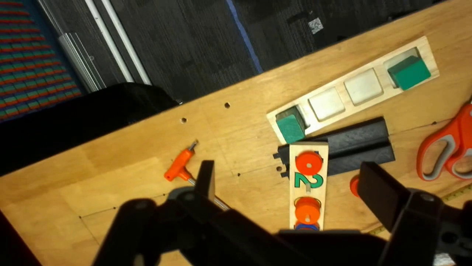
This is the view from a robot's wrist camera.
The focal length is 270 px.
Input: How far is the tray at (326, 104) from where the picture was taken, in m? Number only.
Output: 0.380
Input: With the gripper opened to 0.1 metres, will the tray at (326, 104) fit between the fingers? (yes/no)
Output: Yes.
